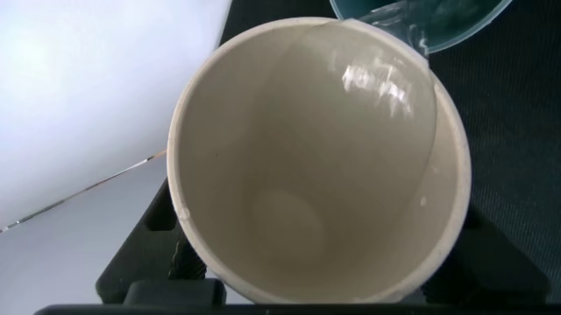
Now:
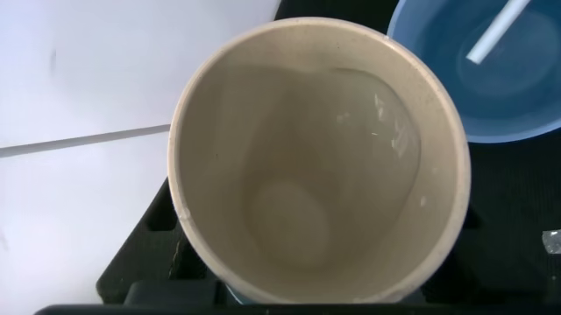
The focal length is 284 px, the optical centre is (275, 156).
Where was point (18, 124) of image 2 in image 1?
out of view
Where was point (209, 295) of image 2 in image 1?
on the gripper
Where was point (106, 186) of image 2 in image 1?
out of view
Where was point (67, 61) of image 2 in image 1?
out of view
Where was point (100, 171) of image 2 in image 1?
out of view
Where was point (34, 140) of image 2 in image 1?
out of view
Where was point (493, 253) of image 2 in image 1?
on the gripper
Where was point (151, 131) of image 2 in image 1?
out of view
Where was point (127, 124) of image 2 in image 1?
out of view
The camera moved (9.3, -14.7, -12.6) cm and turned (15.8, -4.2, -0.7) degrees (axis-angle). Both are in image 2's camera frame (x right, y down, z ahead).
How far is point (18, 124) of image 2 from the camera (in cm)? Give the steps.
Same point in image 1: out of view, so can't triangulate
Depth ≈ 23.7 cm
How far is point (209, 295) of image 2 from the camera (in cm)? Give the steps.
Same point in image 1: it moves with the camera, so can't triangulate
Depth ≈ 6.2 cm
